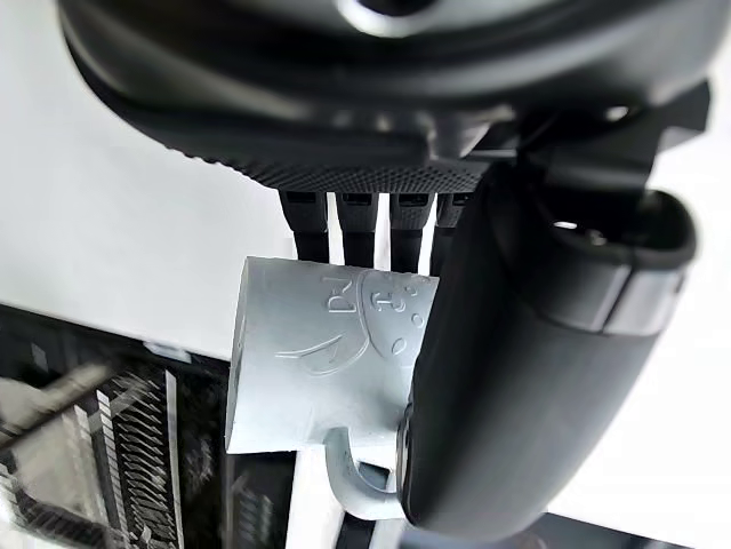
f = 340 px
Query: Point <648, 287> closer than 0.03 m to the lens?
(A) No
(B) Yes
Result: (A) No
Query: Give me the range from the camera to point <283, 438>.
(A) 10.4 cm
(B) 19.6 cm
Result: (A) 10.4 cm
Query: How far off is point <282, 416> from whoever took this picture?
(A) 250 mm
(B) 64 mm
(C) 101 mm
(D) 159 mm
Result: (C) 101 mm
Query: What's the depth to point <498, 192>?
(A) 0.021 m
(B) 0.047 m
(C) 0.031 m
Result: (B) 0.047 m
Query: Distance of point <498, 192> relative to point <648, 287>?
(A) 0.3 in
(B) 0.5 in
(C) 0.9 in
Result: (C) 0.9 in
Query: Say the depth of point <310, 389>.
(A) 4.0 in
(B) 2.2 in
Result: (A) 4.0 in
